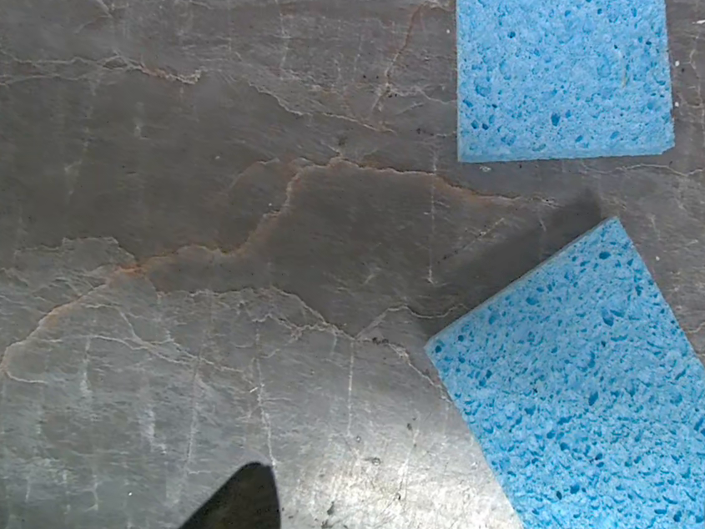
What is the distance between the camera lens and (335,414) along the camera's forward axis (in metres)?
0.209

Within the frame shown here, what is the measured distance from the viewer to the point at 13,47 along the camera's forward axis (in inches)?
9.18

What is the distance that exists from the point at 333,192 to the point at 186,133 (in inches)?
2.24

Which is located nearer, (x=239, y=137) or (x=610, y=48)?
(x=610, y=48)

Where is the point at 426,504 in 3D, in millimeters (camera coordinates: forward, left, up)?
(203, -28, -76)

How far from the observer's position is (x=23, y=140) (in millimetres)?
232

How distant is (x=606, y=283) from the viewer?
17.4 centimetres

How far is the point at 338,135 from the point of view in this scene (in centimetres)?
20.9

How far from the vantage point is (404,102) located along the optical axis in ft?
0.670

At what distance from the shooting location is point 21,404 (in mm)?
232

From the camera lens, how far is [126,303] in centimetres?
22.4

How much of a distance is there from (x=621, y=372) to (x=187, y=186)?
16.4 cm

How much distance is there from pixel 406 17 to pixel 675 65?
10.4 centimetres

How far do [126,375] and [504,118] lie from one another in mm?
155

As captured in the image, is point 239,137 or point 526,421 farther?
point 239,137

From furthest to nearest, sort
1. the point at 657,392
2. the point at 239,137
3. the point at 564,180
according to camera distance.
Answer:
the point at 239,137 > the point at 564,180 > the point at 657,392

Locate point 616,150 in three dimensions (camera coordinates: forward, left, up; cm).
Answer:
(17.7, -9.2, 3.7)

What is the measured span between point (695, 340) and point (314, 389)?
136 millimetres

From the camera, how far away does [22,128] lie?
0.763ft

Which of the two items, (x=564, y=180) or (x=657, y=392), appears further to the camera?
(x=564, y=180)

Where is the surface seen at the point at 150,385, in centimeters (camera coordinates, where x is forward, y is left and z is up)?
(22.3, 6.5, -3.7)

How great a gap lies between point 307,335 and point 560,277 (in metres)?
0.091

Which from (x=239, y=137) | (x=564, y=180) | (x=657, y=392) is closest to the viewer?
(x=657, y=392)
